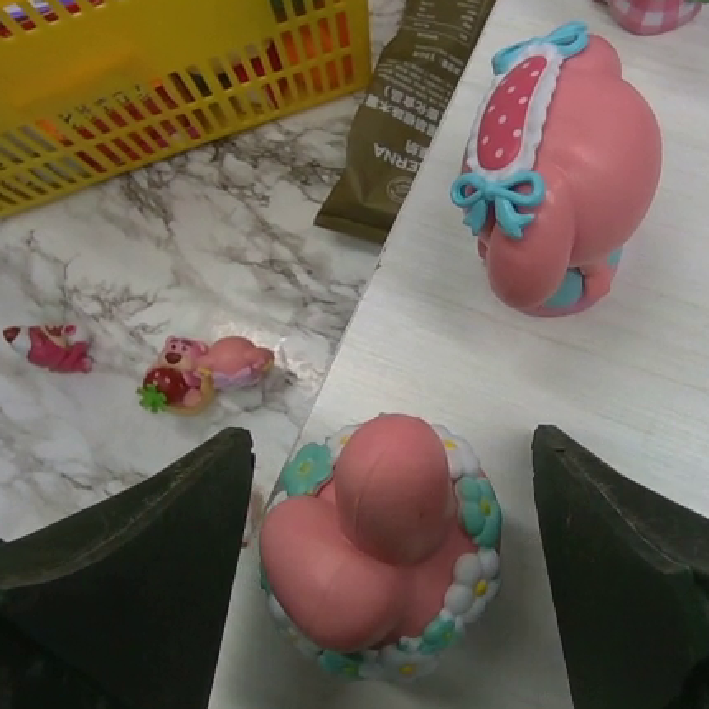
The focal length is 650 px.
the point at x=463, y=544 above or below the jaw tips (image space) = Below.
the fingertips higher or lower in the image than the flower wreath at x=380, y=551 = Higher.
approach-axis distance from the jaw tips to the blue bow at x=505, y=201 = 1.4 centimeters.
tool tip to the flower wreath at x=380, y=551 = 6.1 centimeters.
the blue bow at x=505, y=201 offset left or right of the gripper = 2.2 centimeters to the right.
